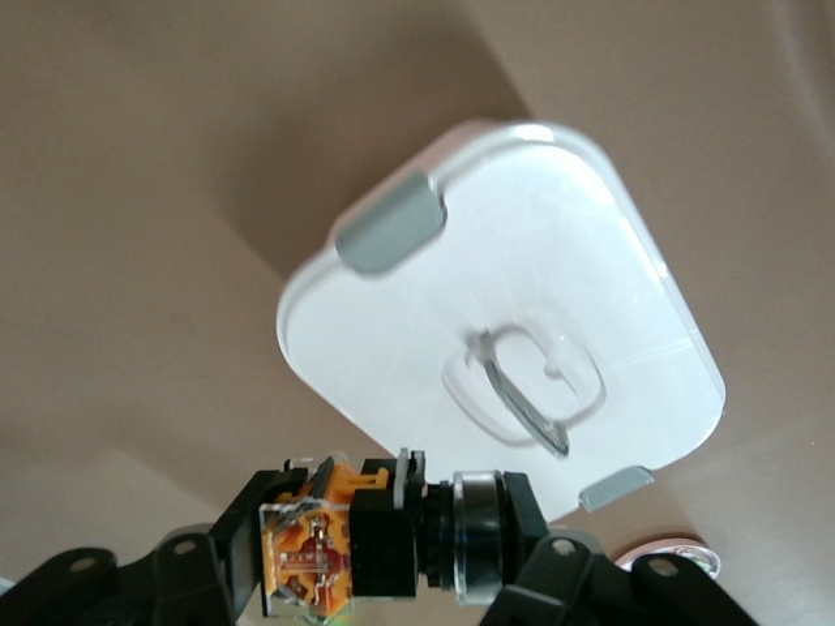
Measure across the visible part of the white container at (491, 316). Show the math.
Real span: about 23.7 cm
Opposite edges: (371, 435), (649, 235)
Span in the image = sqrt((649 - 371)^2 + (435 - 235)^2) = 342 px
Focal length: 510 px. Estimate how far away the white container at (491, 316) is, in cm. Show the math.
Distance = focal length * real span / span in the image = 510 * 23.7 / 342 = 35.3 cm
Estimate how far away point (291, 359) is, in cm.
33.6
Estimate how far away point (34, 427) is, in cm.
54.5
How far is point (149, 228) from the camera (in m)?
0.433
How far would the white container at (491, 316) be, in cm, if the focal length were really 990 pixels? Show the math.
Distance = focal length * real span / span in the image = 990 * 23.7 / 342 = 68.6 cm
